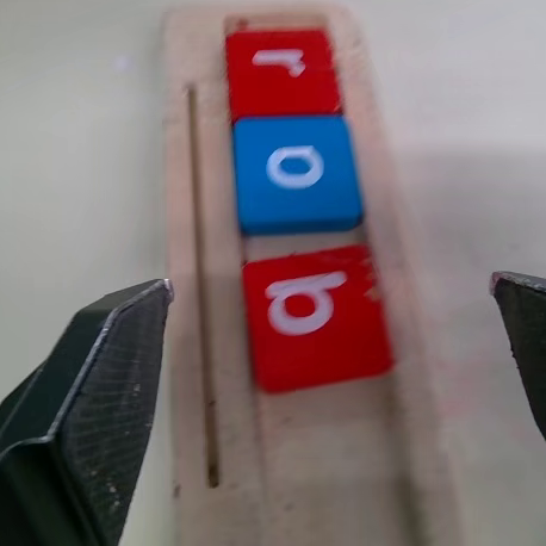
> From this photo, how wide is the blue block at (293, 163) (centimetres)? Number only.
3.1
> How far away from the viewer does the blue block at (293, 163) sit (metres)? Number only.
0.125
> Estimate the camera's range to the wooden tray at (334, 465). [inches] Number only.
4.1
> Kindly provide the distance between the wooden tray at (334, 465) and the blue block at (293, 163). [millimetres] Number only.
75
